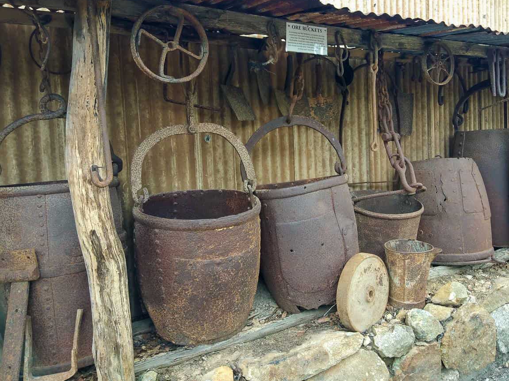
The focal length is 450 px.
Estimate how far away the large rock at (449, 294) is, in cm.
365.4
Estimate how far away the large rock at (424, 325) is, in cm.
331.4
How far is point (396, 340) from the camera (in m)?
3.150
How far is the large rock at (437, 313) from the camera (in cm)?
353.7
